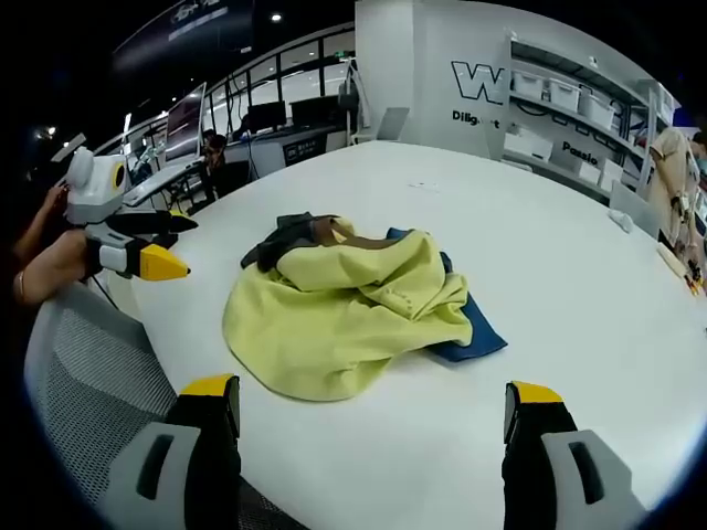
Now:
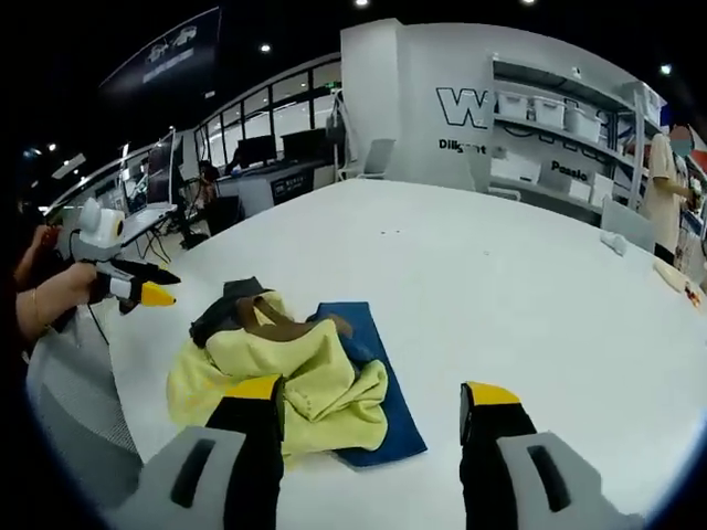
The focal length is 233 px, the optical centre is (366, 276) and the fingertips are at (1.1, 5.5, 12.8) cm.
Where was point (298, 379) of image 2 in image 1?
[393, 283]
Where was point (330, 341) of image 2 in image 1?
[429, 242]
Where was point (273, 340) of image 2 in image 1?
[366, 248]
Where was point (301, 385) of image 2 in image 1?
[397, 287]
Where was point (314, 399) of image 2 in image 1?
[413, 298]
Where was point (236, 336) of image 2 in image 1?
[320, 249]
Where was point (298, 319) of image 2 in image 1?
[376, 238]
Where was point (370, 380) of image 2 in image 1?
[455, 284]
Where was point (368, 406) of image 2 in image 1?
[454, 308]
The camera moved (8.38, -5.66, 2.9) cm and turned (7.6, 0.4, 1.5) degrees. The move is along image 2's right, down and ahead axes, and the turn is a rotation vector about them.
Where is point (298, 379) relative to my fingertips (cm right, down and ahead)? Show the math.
In image 1: (393, 283)
Lens distortion: too large to triangulate
Estimated depth ~ 18.0 cm
Right of the camera ~ -5.8 cm
Down from the camera ~ 8.9 cm
From the fingertips = (right, down, depth) - fingertips = (-5.8, 8.9, 18.0) - (1.1, 5.5, 12.8) = (-6.9, 3.4, 5.2) cm
Would closing now pinch that exact spot? no
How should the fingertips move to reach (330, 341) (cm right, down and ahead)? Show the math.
In image 1: (429, 242)
Lens distortion: small
Corrected for the turn = (429, 242) rotated by (-7.6, -0.4, -1.5) degrees = (426, 272)
Disparity in x = 426 - 330 = 96 px
Pixels from centre = 426 - 366 = 60 px
Depth = (focal length * move right - pixels from centre * move ahead) / disparity = (233 * 8.38 - 60 * 2.9) / 96 = (1952.54 - 174) / 96 = 1778.54 / 96 = 18.5 cm
Right of the camera ~ -3.0 cm
Down from the camera ~ 5.4 cm
From the fingertips = (right, down, depth) - fingertips = (-3.0, 5.4, 18.5) - (1.1, 5.5, 12.8) = (-4.1, -0.1, 5.7) cm
Would closing now pinch that exact spot? no
